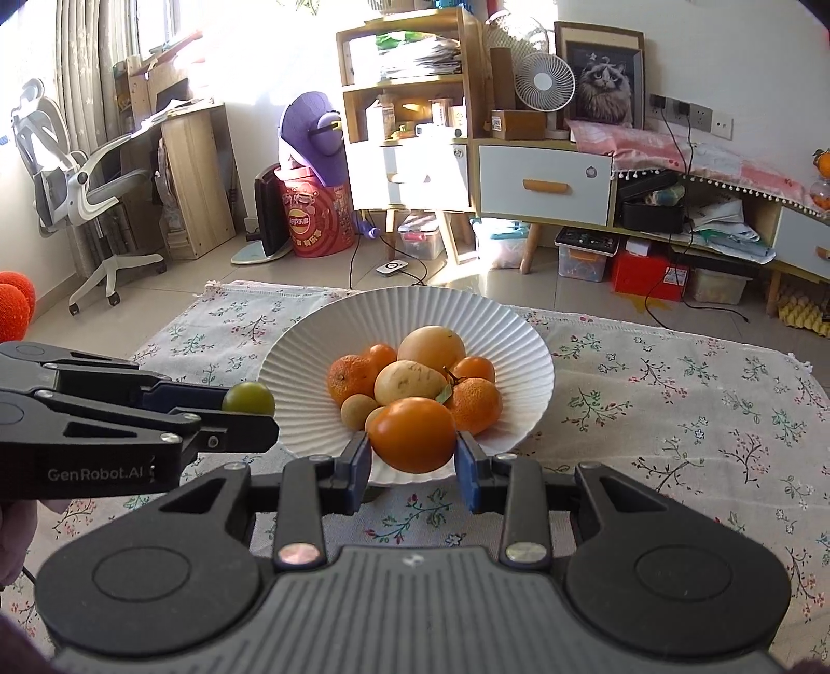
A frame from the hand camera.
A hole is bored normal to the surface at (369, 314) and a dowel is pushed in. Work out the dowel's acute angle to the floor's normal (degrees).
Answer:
29
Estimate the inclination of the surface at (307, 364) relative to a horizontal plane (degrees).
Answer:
27
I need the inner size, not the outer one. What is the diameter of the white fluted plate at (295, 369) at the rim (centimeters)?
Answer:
19.7
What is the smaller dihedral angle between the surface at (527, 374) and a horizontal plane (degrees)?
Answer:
28
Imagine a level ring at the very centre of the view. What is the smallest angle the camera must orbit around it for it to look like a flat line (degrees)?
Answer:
34
